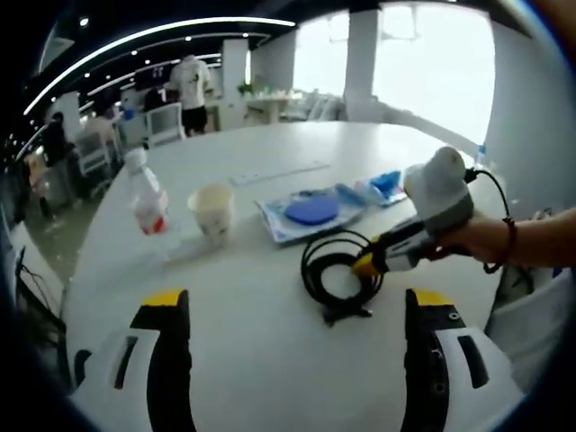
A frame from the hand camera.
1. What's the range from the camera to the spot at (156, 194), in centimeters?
19.7 cm
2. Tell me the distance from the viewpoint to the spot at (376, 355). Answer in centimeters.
15.9 cm
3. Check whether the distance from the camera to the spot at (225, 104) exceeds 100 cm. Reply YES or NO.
YES
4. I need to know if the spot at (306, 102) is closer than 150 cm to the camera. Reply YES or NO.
NO
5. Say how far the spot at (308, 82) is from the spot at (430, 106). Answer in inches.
106.9 in
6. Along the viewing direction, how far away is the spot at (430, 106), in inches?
61.8 in
